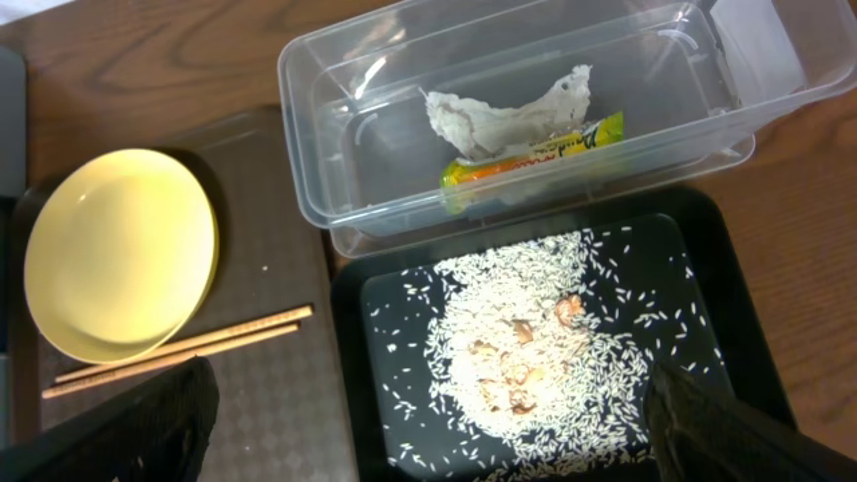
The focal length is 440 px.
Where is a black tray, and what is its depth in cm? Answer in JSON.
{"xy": [696, 268], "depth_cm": 30.7}
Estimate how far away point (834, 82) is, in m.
0.222
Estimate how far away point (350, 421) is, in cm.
30.7
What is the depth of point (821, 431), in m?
0.282
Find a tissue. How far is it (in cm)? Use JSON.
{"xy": [502, 114], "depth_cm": 33.5}
